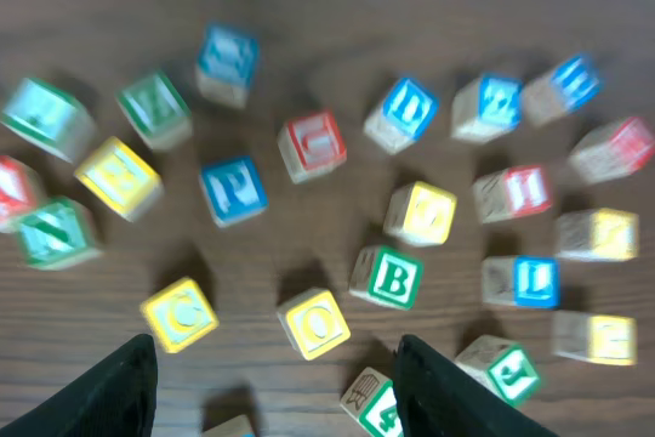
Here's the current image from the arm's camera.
Prompt: If this photo were flipped horizontally, would the yellow-faced cube at [178, 313] appear on the right or left side of the gripper?
Response: right

Prompt: Which way, right or left in the image, would the yellow block at [313, 317] be shoved if the yellow-faced cube at [178, 313] were pushed straight into it?
Response: right

